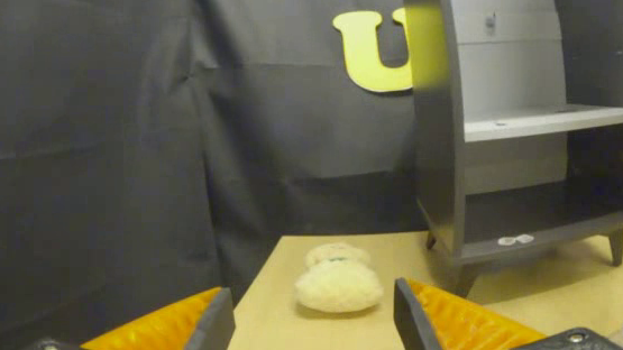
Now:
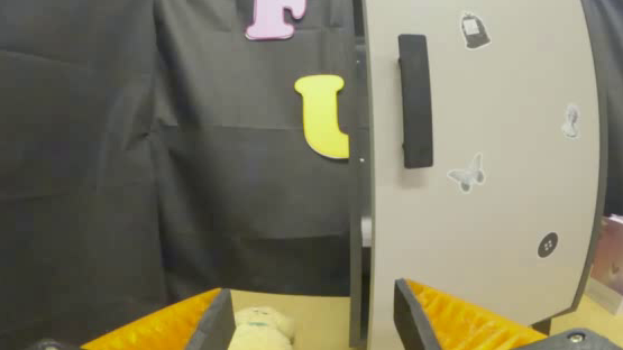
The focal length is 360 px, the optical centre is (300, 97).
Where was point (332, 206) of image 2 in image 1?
[382, 141]
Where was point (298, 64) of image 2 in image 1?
[334, 2]
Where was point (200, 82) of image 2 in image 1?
[238, 24]
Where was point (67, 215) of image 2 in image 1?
[110, 167]
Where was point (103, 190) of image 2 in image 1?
[146, 139]
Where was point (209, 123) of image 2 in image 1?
[249, 62]
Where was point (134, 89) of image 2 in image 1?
[170, 33]
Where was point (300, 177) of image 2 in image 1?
[346, 113]
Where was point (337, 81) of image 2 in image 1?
[375, 16]
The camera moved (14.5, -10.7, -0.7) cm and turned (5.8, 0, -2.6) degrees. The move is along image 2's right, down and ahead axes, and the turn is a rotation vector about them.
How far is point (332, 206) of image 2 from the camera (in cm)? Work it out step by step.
Same point in image 1: (382, 141)
Lens distortion: too large to triangulate
Estimated depth ≈ 107.9 cm
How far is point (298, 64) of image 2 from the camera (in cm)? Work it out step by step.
Same point in image 1: (334, 2)
Lens distortion: too large to triangulate
Estimated depth ≈ 121.1 cm
